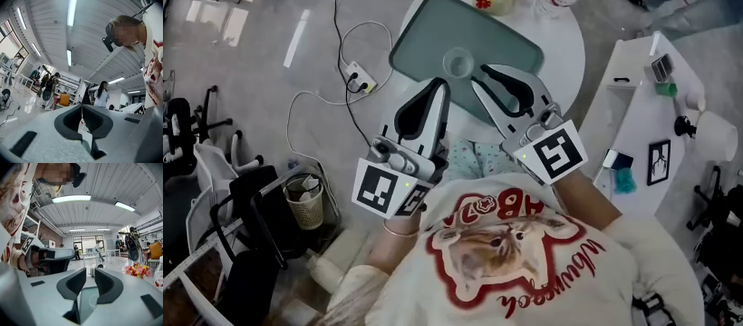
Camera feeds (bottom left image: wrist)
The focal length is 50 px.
### Can you tell how far the spot at pixel 84,265 is from the camera? [centimeters] Answer in JSON.
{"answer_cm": 219}

### The spot at pixel 115,215 or the spot at pixel 72,264, farther from camera? Answer in JSON.
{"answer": "spot at pixel 72,264"}

### I'd like the distance from the camera to the spot at pixel 113,246. [centimeters] Answer in JSON.
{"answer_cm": 465}

